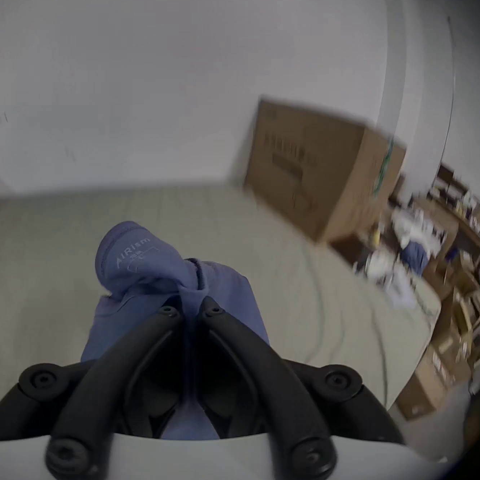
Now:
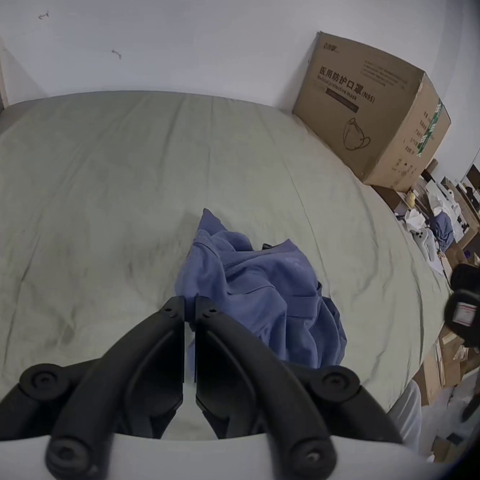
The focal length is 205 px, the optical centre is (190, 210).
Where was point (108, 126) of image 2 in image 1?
[61, 245]
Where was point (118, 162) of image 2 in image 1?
[69, 290]
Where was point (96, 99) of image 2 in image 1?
[51, 204]
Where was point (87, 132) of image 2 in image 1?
[43, 252]
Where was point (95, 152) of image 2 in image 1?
[50, 279]
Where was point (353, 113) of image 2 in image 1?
[298, 179]
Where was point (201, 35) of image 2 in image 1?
[142, 125]
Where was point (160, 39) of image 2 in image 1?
[104, 135]
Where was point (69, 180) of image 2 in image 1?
[32, 310]
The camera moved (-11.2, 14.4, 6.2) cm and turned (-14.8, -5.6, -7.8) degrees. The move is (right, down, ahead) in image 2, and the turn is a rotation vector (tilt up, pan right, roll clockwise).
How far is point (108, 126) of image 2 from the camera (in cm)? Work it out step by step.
Match in image 1: (61, 245)
Lens distortion: too large to triangulate
Estimated depth ≈ 51.8 cm
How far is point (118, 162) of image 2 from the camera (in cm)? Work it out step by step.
Match in image 1: (69, 290)
Lens distortion: too large to triangulate
Estimated depth ≈ 41.5 cm
